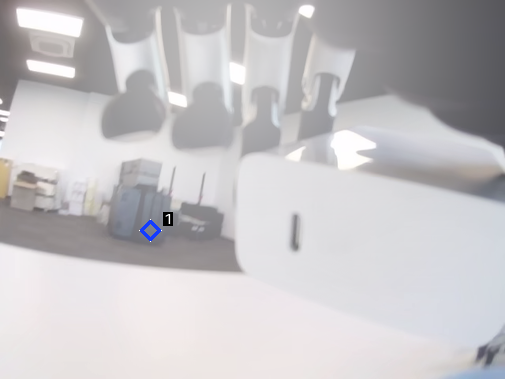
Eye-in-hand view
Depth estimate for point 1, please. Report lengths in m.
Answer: About 4.65 m.
